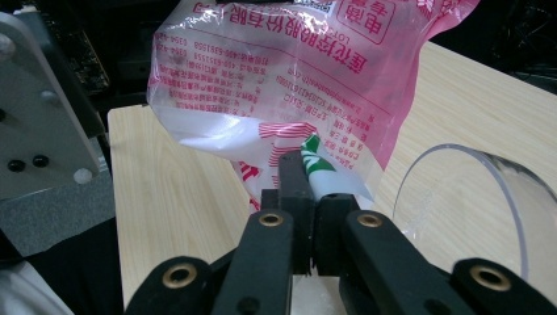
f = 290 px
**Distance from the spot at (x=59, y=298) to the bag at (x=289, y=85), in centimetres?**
37.4

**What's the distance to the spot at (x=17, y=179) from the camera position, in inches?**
3.7

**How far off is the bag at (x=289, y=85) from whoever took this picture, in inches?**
5.2

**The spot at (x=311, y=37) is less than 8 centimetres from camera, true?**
no

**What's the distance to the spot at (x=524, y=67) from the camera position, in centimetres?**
150.5

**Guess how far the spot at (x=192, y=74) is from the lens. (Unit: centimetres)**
12.5

